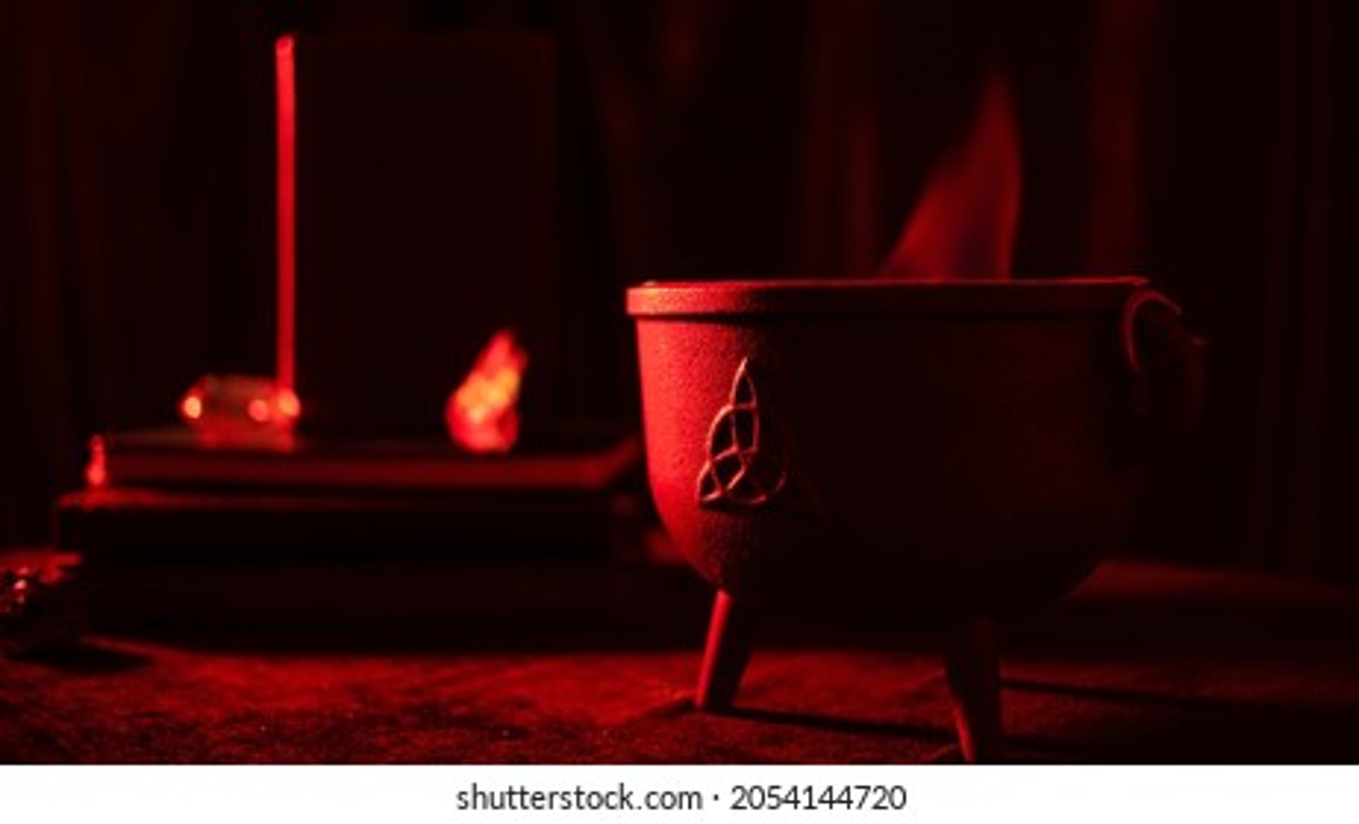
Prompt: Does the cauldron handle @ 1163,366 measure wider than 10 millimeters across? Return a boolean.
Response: True

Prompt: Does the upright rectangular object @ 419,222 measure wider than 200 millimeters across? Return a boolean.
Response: False

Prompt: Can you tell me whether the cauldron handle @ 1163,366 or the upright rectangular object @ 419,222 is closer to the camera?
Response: The cauldron handle.

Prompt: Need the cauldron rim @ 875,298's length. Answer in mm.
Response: About 150 millimeters.

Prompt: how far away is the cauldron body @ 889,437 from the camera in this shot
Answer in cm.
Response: About 76.3 centimeters.

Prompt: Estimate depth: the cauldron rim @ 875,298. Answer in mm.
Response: About 757 millimeters.

